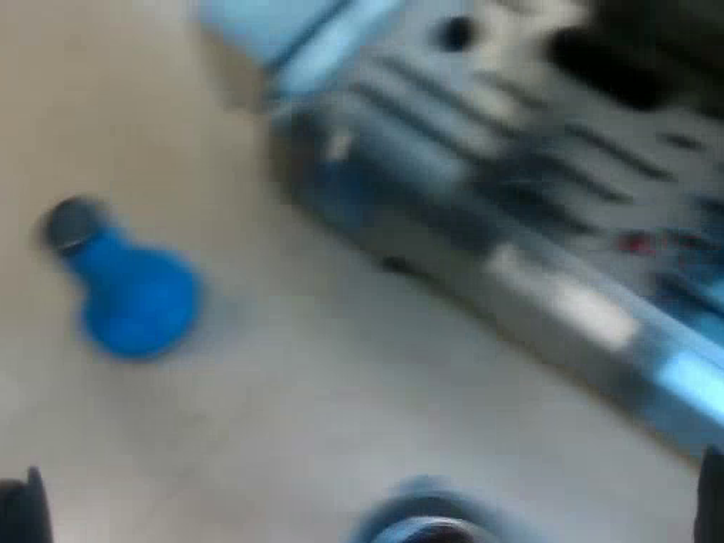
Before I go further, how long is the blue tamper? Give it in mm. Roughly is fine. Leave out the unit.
71
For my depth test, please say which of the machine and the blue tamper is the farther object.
blue tamper
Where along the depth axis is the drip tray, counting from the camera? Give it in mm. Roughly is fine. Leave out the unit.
310
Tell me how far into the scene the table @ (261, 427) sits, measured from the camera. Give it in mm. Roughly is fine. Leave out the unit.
348
